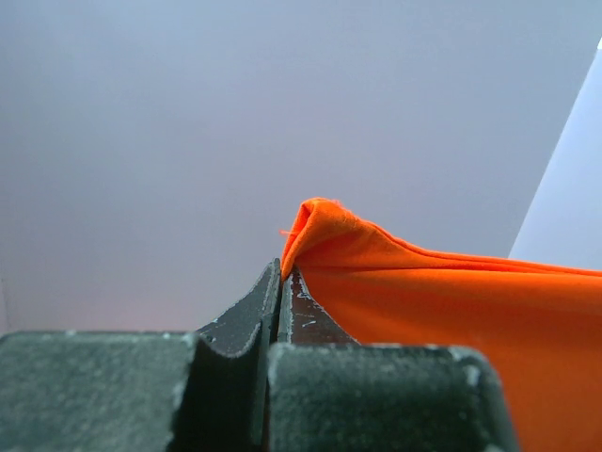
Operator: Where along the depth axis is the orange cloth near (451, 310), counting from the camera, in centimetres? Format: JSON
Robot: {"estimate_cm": 16}
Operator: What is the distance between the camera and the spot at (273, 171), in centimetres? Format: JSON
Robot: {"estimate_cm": 76}
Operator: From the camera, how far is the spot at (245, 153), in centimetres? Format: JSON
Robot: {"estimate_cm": 73}
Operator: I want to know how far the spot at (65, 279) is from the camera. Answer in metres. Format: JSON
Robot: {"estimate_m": 0.72}
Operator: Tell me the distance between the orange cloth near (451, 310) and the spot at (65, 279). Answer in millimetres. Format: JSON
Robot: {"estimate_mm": 775}
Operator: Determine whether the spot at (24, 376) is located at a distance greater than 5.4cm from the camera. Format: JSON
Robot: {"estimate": false}
